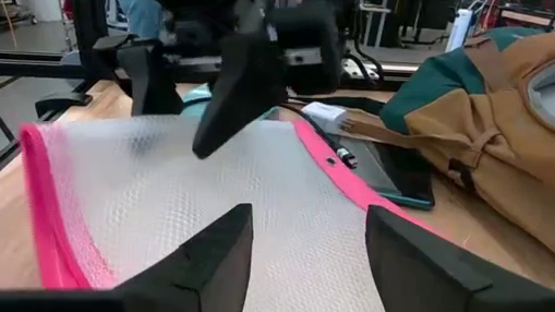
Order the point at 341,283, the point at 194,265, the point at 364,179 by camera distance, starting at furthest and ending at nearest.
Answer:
the point at 364,179 → the point at 341,283 → the point at 194,265

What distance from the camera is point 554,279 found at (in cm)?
24.0

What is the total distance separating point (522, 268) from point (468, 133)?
0.12 metres

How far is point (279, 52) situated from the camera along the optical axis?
228 mm

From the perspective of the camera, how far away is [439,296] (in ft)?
0.22

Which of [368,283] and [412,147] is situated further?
[412,147]

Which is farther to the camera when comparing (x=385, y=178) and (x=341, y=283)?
(x=385, y=178)

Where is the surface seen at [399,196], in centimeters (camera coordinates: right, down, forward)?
(10.6, 3.6, 30.7)

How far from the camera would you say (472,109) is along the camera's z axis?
34.2 centimetres

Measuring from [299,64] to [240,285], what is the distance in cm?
18.1

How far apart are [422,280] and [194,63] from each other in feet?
0.75

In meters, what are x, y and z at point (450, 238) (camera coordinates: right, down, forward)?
(0.134, 0.064, 0.272)

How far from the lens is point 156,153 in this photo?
9.92 inches

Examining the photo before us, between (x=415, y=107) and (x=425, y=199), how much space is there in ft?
0.39

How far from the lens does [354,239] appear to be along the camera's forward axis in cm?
25.2

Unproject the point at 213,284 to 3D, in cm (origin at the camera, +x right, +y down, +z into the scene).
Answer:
(-1.2, 2.3, 6.3)

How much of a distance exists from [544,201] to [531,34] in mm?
232

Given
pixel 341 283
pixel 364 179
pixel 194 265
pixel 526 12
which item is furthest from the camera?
pixel 526 12

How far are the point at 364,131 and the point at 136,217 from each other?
26.9cm

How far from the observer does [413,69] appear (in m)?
0.66

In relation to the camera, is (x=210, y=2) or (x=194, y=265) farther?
(x=210, y=2)

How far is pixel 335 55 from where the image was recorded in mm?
231

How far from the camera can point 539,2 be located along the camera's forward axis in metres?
3.24
